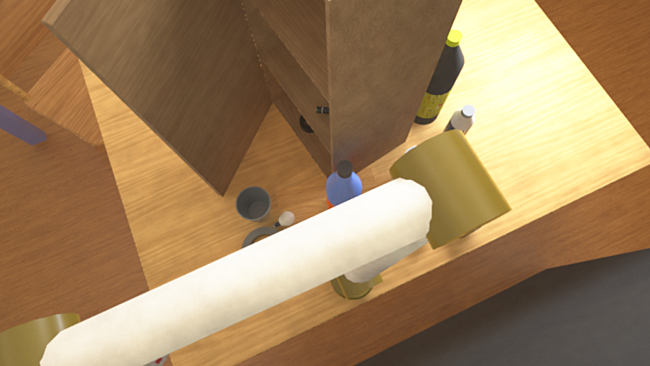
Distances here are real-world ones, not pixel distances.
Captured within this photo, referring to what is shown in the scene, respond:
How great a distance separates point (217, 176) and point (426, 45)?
1.833 ft

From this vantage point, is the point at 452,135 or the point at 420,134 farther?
the point at 420,134

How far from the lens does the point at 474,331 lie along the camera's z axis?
3.925ft

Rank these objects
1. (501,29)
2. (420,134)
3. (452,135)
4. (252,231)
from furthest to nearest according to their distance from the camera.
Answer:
1. (501,29)
2. (420,134)
3. (252,231)
4. (452,135)

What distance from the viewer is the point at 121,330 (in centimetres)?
35.5

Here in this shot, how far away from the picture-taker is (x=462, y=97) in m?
1.099

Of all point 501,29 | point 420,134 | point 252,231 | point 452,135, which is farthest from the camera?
point 501,29

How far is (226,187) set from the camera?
1.018 meters

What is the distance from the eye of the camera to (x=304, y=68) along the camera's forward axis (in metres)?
0.634

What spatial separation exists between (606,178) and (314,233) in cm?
98.4

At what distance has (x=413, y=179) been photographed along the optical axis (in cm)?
36.7

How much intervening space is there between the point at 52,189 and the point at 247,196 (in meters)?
1.513

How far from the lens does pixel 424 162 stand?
36.0 centimetres

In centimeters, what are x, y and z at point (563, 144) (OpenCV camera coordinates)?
(63.0, -10.2, 104.7)

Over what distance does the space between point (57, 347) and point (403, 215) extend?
0.337 m

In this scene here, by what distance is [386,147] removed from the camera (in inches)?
39.51

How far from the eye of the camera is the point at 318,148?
1055mm

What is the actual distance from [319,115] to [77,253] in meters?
1.599

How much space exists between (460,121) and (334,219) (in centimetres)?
69.5

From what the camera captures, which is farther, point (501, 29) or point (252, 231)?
point (501, 29)

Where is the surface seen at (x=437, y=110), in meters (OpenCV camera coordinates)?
(0.287, -0.185, 1.008)

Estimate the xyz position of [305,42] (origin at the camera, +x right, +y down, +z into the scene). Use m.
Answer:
(-0.031, -0.230, 0.649)
